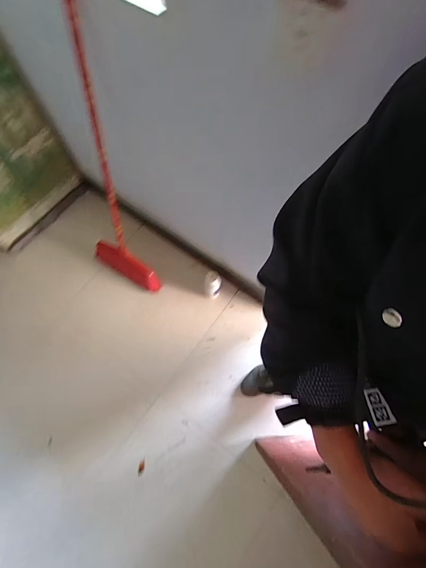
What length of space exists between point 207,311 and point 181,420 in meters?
0.446

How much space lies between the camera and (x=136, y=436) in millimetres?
1171

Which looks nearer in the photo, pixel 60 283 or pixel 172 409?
pixel 172 409

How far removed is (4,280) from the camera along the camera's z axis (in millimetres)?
1329

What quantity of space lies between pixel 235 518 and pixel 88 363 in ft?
2.660

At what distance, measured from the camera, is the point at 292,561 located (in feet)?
3.502

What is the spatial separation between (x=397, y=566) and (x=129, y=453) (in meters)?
1.055

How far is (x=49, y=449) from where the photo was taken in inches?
44.23

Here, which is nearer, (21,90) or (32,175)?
(21,90)

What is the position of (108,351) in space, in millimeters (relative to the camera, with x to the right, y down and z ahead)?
(-444, 286, 1310)

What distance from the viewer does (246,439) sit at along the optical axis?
120.0cm

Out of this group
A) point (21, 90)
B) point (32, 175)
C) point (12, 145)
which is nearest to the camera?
point (21, 90)

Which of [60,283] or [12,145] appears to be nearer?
[12,145]

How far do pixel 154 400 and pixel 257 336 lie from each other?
0.490 meters

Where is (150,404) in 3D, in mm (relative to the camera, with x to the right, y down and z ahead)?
(-247, 477, 1222)

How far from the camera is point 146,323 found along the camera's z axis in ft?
4.378

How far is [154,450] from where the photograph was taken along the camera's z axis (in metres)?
1.162

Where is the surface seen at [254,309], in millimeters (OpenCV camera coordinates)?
(179, 110, 1337)

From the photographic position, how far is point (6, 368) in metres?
1.230

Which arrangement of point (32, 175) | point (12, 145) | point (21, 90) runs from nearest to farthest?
point (21, 90), point (12, 145), point (32, 175)

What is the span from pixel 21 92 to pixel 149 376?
1.101m

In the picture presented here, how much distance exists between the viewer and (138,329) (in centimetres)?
133.3

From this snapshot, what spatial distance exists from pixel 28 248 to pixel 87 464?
3.014 feet
